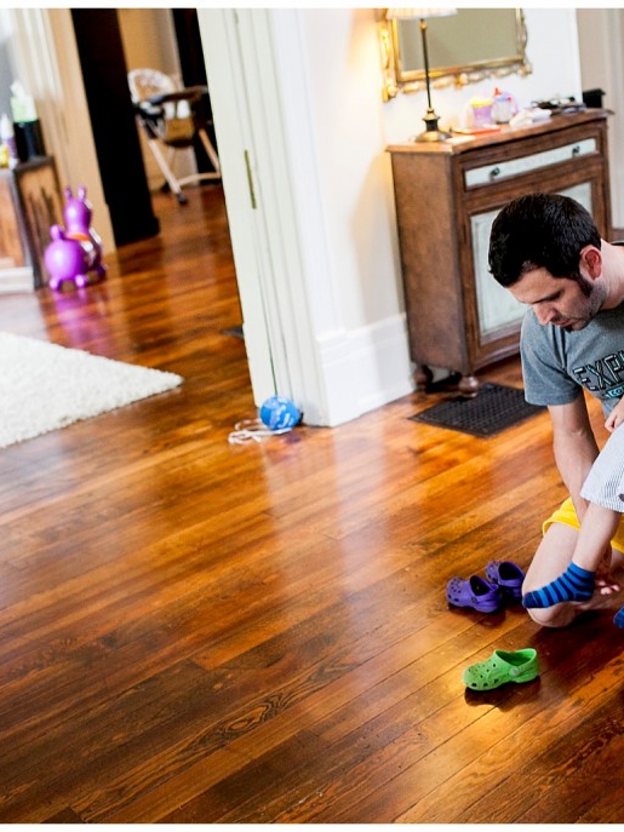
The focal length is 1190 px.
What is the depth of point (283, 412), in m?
3.785
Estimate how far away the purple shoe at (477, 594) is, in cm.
253.5
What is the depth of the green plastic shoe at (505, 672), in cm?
221.9
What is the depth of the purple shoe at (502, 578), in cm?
256.1
